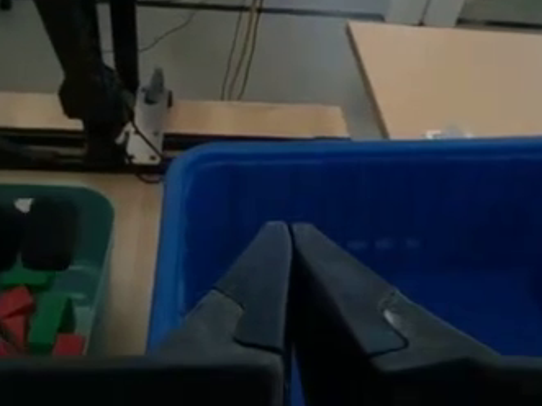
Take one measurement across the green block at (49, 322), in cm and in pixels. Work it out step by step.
True span ≈ 4.4 cm
Endpoints: (32, 319), (74, 327)
Span in the image = √((74 − 32)² + (327 − 319)²) = 43 px
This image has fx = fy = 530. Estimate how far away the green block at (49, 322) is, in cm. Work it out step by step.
Depth = focal length × true span / span in the image = 530 × 4.4 / 43 = 54.2 cm
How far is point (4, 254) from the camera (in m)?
0.452
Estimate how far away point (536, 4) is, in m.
3.123
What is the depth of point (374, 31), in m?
1.085
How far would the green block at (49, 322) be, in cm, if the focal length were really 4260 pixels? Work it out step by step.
Depth = focal length × true span / span in the image = 4260 × 4.4 / 43 = 435.9 cm
